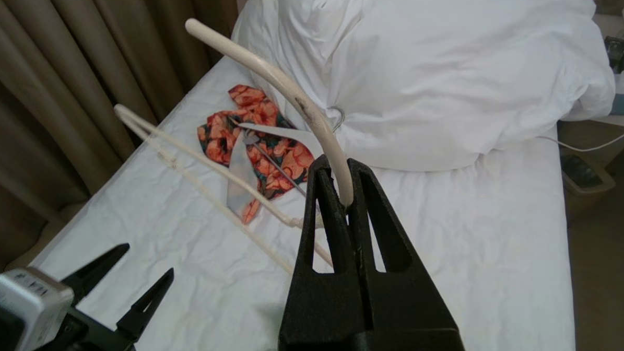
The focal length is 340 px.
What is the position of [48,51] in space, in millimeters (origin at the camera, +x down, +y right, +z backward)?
(-473, -1007, -1292)

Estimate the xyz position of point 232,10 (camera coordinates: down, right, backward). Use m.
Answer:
(-0.916, -0.444, -1.877)

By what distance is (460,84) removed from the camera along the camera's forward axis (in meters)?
0.787

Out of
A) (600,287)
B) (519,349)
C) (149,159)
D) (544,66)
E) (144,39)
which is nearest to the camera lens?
(519,349)

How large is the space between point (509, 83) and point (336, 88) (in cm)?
41.8

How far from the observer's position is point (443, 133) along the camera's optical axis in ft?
2.658

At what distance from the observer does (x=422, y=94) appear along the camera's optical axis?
0.789 m

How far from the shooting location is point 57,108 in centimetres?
131.2

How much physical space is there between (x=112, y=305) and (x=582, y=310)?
1546mm

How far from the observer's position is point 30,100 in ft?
4.158

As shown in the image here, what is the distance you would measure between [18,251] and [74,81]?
2.549 ft

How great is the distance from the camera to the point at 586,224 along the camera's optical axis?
4.713ft

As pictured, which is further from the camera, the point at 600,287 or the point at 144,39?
the point at 144,39

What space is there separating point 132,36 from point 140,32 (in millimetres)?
50

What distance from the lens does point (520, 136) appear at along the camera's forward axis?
0.835 metres

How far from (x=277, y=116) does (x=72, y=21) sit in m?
0.974

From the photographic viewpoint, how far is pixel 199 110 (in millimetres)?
1106

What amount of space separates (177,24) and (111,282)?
4.591ft

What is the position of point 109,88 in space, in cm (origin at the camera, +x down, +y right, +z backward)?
(-39.1, -90.6, -151.0)

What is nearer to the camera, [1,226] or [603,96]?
[603,96]

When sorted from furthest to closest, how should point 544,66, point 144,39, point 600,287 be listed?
point 144,39 > point 600,287 > point 544,66

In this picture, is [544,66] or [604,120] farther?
[604,120]

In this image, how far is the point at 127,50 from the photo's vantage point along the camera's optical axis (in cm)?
152.6
